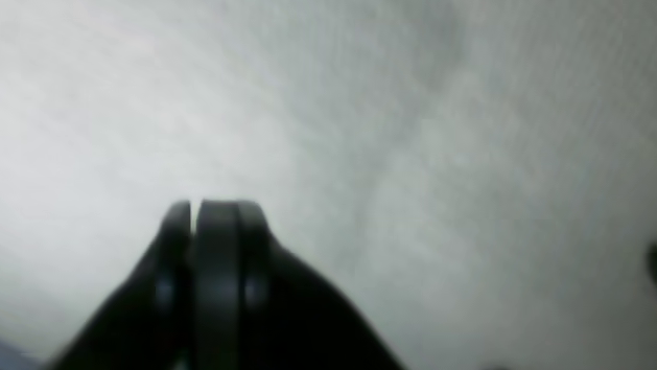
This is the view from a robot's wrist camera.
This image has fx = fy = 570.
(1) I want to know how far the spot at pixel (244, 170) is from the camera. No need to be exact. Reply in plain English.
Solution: Its depth is about 256 millimeters.
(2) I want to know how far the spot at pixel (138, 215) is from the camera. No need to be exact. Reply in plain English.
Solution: Its depth is about 272 millimeters.
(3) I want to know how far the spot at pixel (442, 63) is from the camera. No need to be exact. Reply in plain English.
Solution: Its depth is about 231 millimeters.
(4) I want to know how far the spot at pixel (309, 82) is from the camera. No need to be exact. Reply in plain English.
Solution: Its depth is about 236 millimeters.
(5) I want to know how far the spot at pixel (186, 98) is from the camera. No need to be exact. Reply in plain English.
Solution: Its depth is about 240 millimeters.
